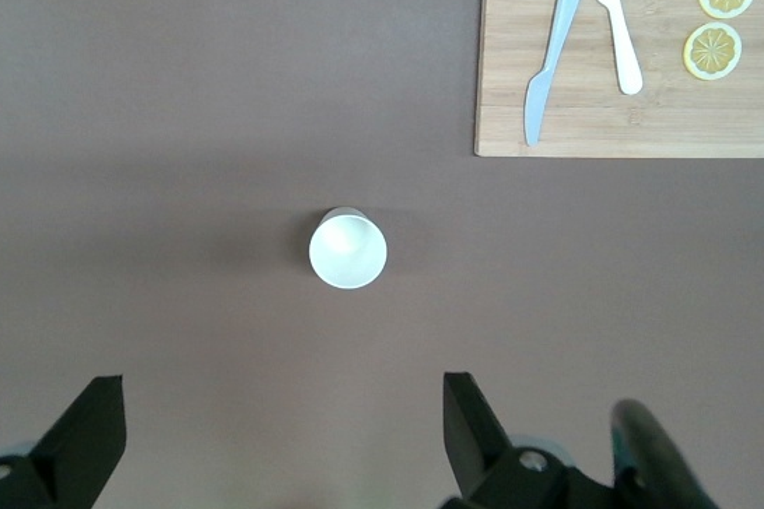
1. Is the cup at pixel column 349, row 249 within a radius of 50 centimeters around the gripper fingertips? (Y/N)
Y
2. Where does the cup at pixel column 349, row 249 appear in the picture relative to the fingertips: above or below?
above
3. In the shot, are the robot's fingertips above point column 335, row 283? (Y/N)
N
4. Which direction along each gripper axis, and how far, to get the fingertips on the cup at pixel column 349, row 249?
right: 4.3 centimeters, down: 4.6 centimeters and forward: 36.7 centimeters
